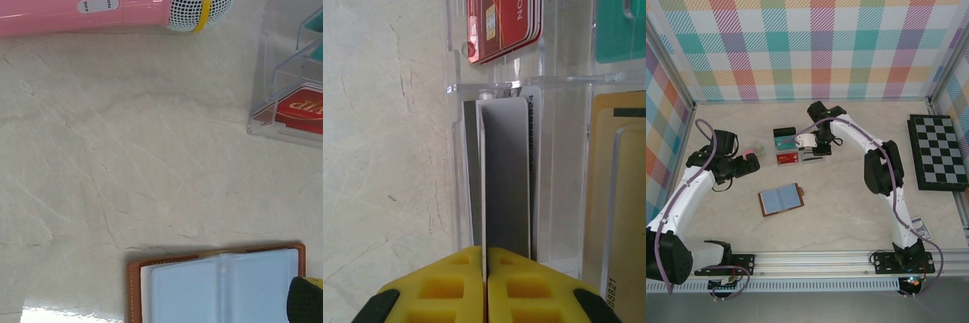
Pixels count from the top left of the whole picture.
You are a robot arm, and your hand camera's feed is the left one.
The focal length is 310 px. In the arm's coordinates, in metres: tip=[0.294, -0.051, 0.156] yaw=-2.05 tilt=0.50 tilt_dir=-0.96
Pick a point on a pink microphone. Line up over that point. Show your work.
Pink microphone: pixel (82, 9)
Spot straight below the gripper: (87, 222)
Offset right in the image ≈ -0.005 m
Offset up in the image ≈ 0.138 m
Image right, in the arm's axes = (cos(yaw), sin(yaw)) = (cos(-2.05), sin(-2.05)) = (-0.461, -0.887)
Image up, in the arm's axes = (-sin(yaw), cos(yaw)) = (0.887, -0.461)
Move = offset right × image right + offset up × image up = -0.005 × (-0.461, -0.887) + 0.138 × (0.887, -0.461) = (0.125, -0.059) m
New position = tip + move = (0.294, -0.051) + (0.125, -0.059) = (0.419, -0.110) m
Length of the move = √(0.125² + (-0.059)²) = 0.138 m
Lined up to begin with (within 0.02 m)? 0.138 ≥ 0.02, so no
